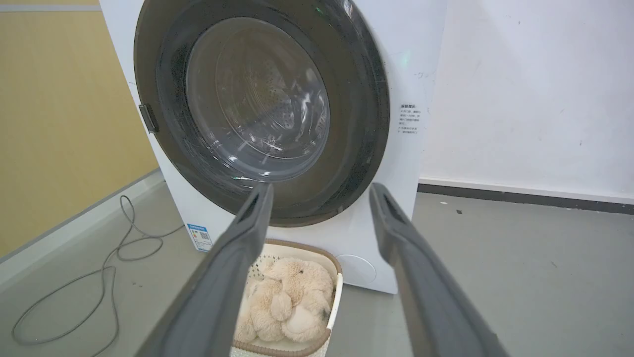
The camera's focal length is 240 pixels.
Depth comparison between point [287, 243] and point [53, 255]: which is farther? Point [53, 255] is further away.
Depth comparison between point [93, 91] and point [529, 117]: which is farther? Point [93, 91] is further away.
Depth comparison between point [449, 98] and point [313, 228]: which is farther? Point [449, 98] is further away.
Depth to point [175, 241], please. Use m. 0.854m from the camera.
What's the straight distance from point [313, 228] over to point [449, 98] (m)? Just about 0.625m.
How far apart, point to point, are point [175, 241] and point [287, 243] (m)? Estimated: 0.501m.
